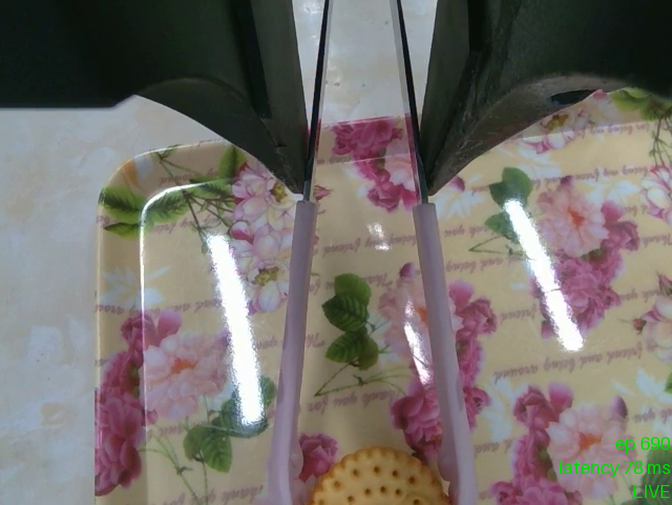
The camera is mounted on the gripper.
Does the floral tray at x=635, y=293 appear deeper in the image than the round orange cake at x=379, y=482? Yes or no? yes
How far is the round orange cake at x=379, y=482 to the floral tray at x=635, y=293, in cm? 12.7 cm
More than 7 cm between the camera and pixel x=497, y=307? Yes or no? yes
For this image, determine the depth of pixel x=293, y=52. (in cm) 11.1 cm
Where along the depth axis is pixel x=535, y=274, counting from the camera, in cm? 18.2 cm
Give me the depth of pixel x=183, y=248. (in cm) 18.5 cm
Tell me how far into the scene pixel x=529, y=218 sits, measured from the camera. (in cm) 19.1 cm
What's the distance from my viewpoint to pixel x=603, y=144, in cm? 20.7 cm
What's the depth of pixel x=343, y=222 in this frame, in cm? 18.9 cm
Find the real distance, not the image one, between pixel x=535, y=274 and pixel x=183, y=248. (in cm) 14.3 cm
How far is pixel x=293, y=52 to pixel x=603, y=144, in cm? 16.6 cm
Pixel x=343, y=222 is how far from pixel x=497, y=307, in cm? 7.0 cm
